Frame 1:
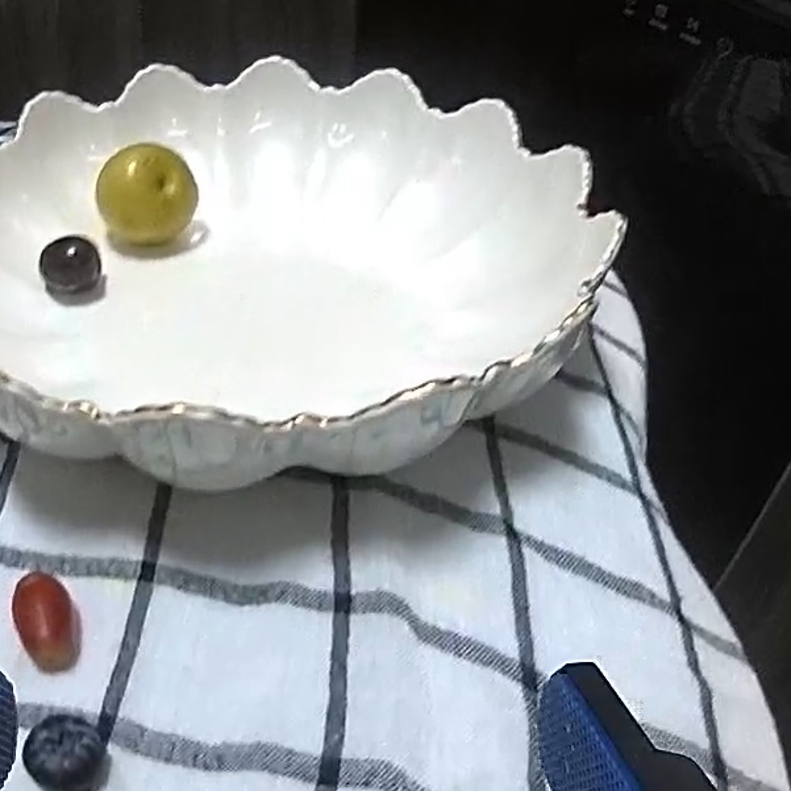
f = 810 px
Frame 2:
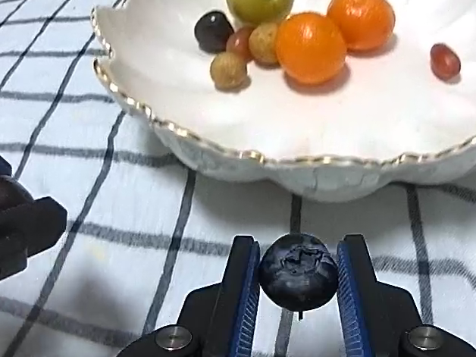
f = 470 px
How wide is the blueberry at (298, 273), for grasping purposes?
2.1 cm
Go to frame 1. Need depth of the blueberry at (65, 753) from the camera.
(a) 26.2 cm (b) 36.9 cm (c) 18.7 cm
(c)
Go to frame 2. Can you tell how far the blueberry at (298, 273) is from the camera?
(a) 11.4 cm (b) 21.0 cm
(a)
